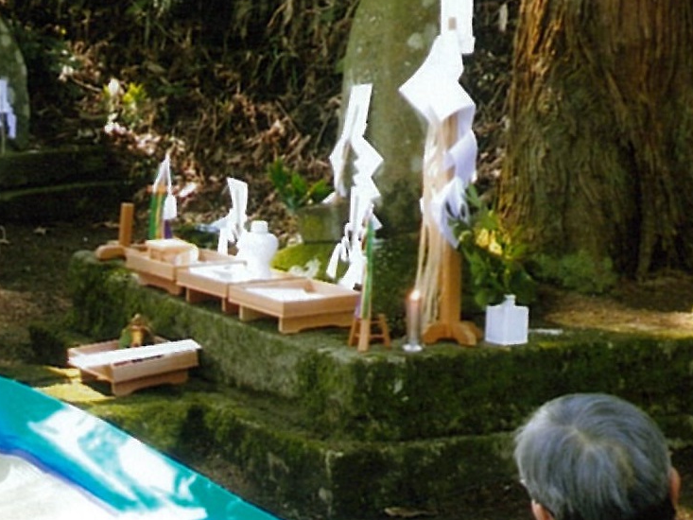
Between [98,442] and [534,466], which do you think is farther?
[98,442]

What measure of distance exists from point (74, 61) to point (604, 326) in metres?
5.84

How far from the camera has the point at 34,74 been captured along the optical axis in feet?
31.9

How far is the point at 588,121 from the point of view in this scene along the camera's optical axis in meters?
5.67

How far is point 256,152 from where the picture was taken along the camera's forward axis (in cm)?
962

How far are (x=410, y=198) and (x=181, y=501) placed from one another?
201 cm

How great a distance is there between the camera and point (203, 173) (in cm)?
970

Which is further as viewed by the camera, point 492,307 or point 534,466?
point 492,307

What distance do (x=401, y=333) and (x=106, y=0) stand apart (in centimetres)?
618

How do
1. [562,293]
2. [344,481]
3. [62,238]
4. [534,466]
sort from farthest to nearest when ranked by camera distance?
[62,238], [562,293], [344,481], [534,466]

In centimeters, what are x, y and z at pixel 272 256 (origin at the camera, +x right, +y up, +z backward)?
(-28, 1, -540)

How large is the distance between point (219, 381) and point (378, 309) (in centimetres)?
65

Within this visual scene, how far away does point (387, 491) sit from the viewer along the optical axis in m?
4.47

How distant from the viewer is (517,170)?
580 cm

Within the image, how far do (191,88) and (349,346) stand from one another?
5719 millimetres

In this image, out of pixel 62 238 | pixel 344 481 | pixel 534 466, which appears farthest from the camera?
pixel 62 238

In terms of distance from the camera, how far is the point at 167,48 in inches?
404

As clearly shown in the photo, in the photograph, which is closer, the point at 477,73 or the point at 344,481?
the point at 344,481

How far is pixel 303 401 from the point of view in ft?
15.5

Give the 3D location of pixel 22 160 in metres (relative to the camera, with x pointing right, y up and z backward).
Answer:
(-2.01, 0.62, -8.89)

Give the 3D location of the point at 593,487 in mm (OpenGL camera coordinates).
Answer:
(329, -305, -1978)

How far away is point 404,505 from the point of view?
4.50 meters

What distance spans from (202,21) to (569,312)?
548 cm
